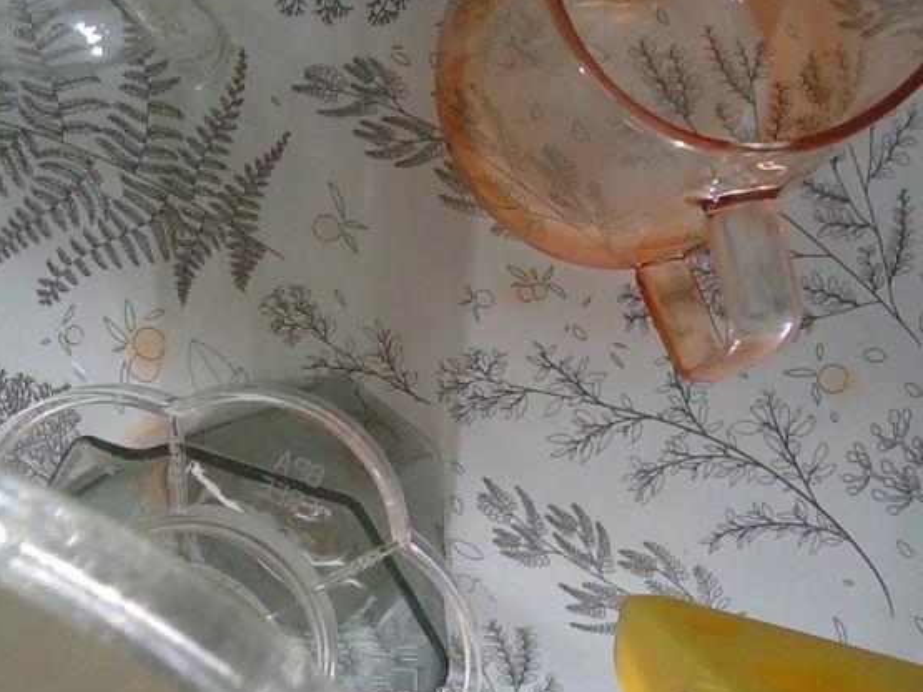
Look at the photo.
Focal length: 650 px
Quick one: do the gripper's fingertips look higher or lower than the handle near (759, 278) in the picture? The gripper's fingertips are lower in the picture.
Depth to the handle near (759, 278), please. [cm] About 12.2 centimetres.
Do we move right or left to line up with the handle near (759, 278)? That's right.
